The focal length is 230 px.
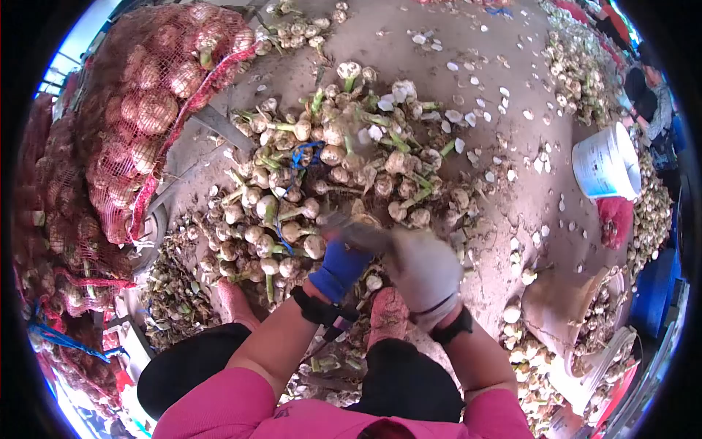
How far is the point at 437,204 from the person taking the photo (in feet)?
1.791

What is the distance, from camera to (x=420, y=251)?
0.260 m

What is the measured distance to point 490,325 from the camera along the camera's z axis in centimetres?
52.4

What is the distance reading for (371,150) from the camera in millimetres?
511

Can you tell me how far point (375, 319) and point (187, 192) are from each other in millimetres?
715

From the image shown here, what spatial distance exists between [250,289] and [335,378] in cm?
35.6

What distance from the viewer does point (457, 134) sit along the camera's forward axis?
536 mm

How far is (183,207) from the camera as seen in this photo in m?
0.604

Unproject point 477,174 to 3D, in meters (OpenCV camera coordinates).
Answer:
(0.338, -0.146, 0.535)

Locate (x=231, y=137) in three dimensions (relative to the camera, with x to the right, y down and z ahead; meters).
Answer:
(-0.292, -0.215, 0.447)

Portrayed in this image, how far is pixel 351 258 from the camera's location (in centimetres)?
33.2

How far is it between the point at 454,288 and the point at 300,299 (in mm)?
217

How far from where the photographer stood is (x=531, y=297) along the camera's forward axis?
0.462 meters

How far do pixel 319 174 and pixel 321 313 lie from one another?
37.3cm

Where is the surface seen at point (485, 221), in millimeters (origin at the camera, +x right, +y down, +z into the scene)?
(355, -17, 533)

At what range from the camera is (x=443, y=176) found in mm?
549

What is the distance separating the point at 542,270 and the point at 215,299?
102.5 centimetres

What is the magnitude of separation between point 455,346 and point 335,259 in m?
0.221
